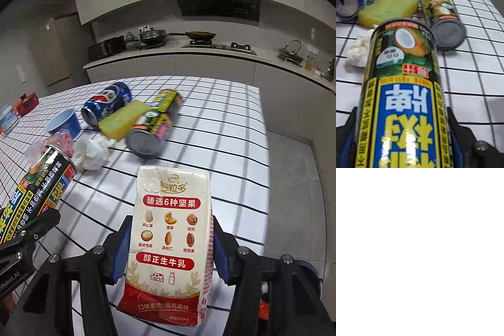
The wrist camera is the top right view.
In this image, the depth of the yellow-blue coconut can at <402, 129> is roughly 0.077 metres.
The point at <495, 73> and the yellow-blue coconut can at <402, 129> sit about 0.203 metres from each other.
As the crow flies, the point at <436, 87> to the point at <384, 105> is 0.031 metres.
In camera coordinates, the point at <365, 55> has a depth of 0.193 metres.
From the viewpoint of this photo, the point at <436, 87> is 0.099 metres away.
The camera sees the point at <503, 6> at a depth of 1.647 metres.
